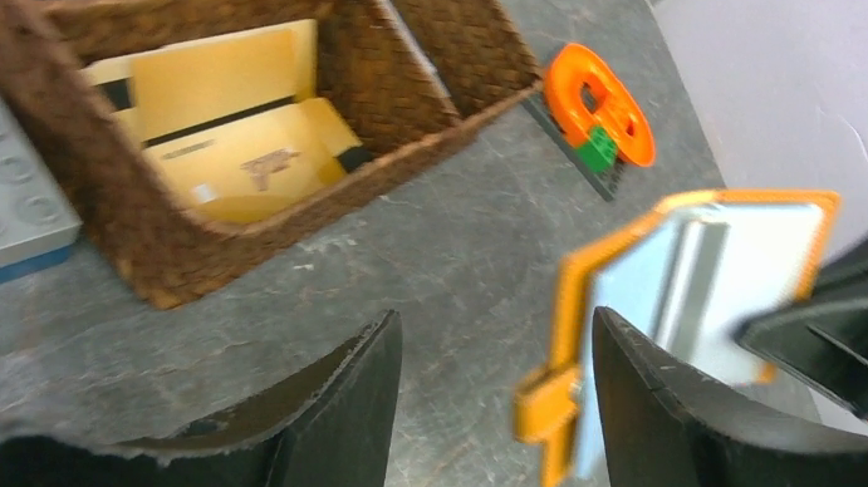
**Estimate the distance from the camera to the basket at x=179, y=252. Measure in cm.**
19.4 cm

**can u tell if the basket at x=179, y=252 is left or right of gripper**
Left

